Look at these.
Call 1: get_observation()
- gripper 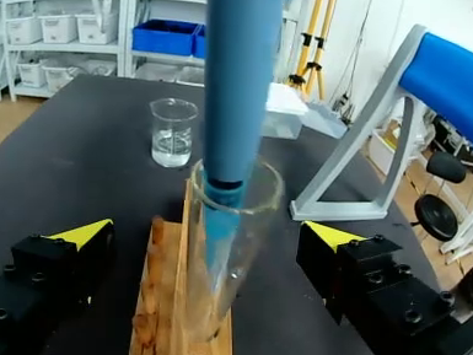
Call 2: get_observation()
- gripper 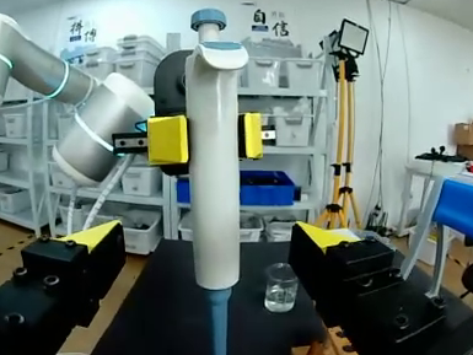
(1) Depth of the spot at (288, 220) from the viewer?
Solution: About 93.1 in
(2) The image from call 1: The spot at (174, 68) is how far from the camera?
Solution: About 75.7 in
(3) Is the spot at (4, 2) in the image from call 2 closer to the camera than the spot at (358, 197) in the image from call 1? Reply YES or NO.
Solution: NO
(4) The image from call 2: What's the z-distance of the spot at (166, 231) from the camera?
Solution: About 77.2 in
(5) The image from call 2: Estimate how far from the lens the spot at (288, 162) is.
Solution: About 94.6 in
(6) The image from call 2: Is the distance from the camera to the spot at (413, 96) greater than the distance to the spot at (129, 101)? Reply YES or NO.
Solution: YES
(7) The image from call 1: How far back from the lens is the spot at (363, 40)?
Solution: About 81.3 in
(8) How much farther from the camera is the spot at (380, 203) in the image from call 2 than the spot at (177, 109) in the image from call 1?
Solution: 84.0 in
